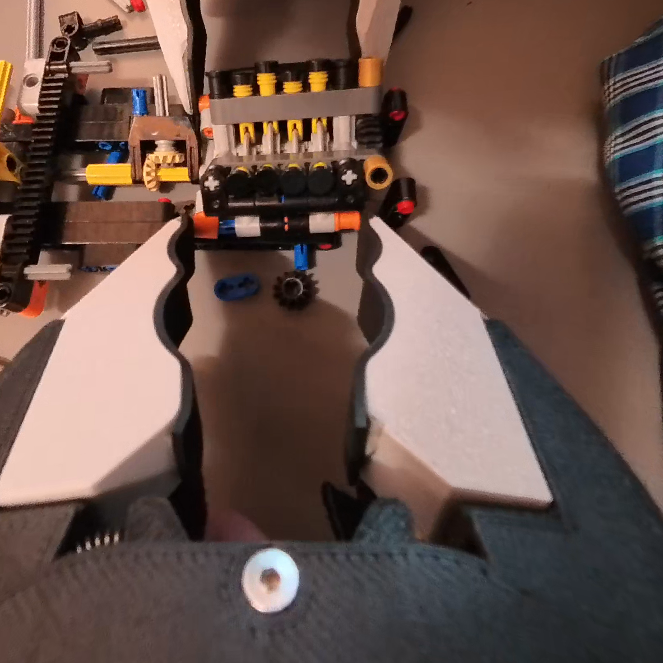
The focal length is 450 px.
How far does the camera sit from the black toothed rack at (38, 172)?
13.5 centimeters.
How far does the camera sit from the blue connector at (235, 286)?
15.0 centimeters.
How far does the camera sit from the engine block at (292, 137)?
13.5 centimeters.
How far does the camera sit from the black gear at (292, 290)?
15.2 centimeters.
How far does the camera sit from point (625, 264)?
16.4 centimeters.
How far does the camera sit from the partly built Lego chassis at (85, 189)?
15.3 centimeters.
